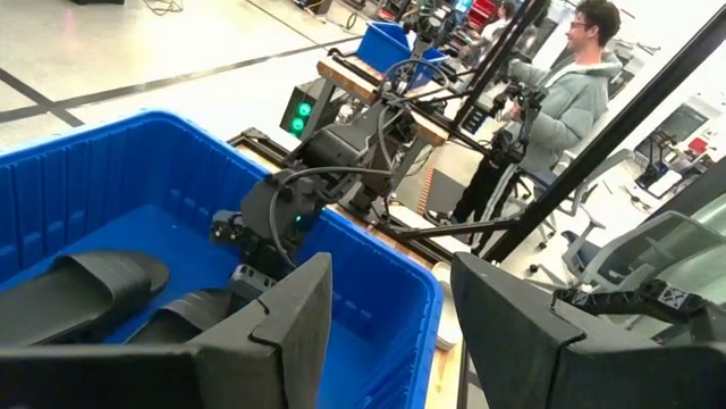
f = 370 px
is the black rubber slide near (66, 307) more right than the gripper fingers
no
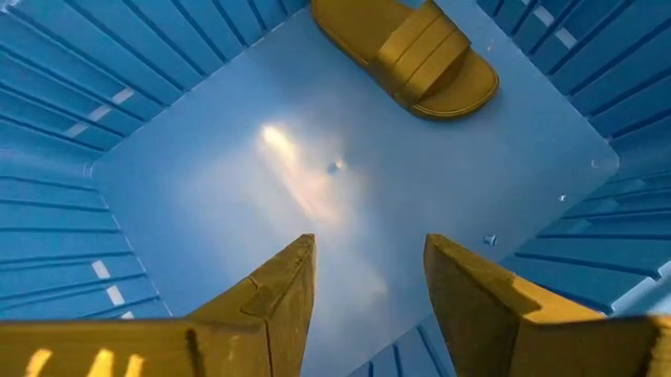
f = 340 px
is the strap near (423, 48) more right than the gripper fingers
yes
